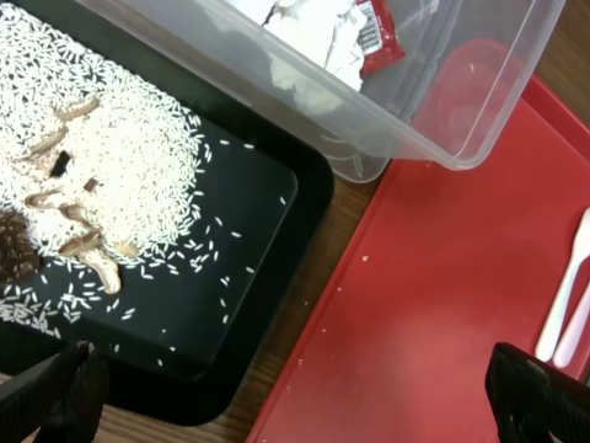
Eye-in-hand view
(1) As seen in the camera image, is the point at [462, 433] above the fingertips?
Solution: no
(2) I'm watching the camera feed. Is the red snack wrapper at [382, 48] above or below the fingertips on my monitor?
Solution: above
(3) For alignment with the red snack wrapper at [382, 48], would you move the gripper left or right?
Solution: right
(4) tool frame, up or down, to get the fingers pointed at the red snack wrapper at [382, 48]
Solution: up
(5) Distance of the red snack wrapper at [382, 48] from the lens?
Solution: about 0.287 m
